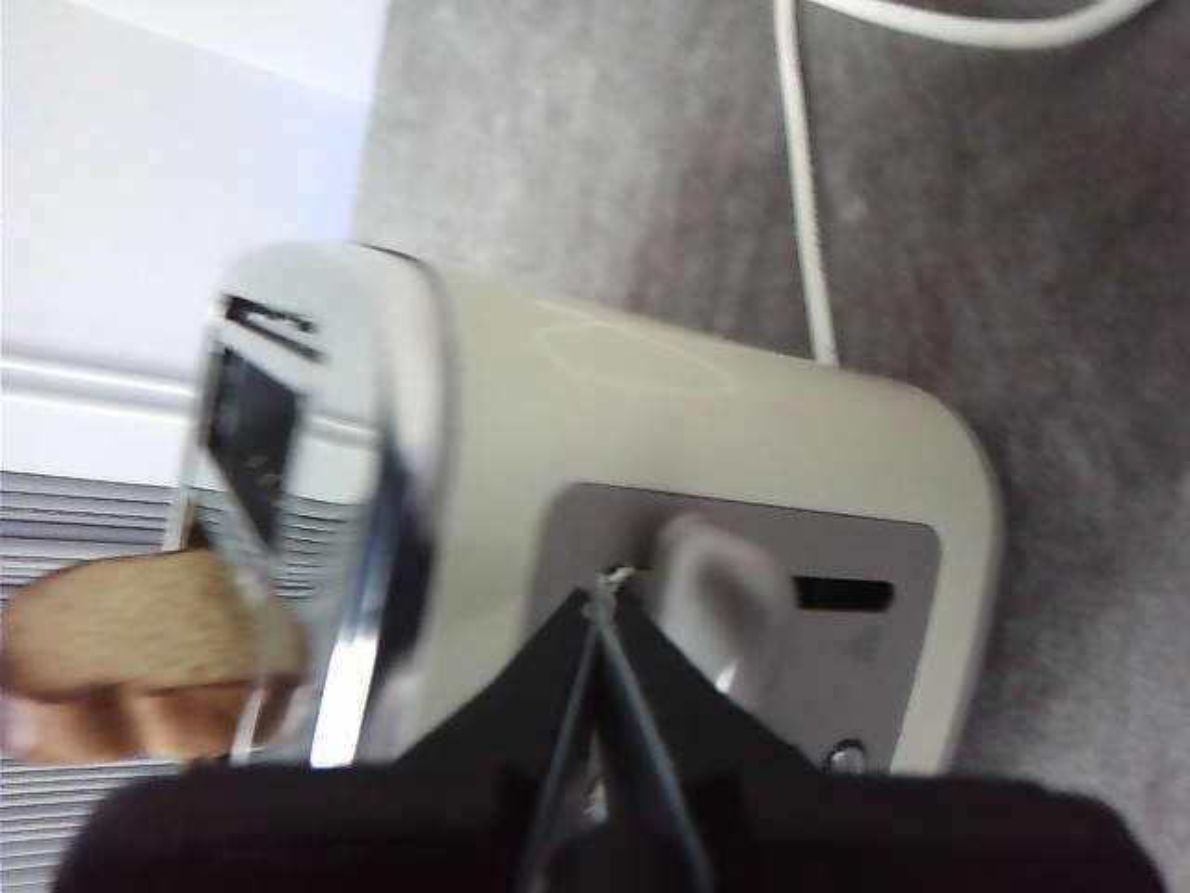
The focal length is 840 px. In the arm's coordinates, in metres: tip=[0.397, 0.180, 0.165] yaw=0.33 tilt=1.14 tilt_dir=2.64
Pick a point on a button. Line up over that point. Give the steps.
Button: pixel (716, 598)
Going straight down, the gripper lands at: (679, 614)
Error right in the image ≈ 0.006 m
Error up in the image ≈ 0.002 m
Image right, in the arm's axes = (cos(yaw), sin(yaw)) = (cos(0.33), sin(0.33)) = (0.946, 0.324)
Image up, in the arm's axes = (-sin(yaw), cos(yaw)) = (-0.324, 0.946)
Move = error right × image right + error up × image up = 0.006 × (0.946, 0.324) + 0.002 × (-0.324, 0.946) = (0.005, 0.004) m
Target = tip + move = (0.397, 0.180) + (0.005, 0.004) = (0.402, 0.184) m
Distance to move = √(0.005² + 0.004²) = 0.006 m
Already lined up (within 0.02 m)? 0.006 < 0.02, so yes
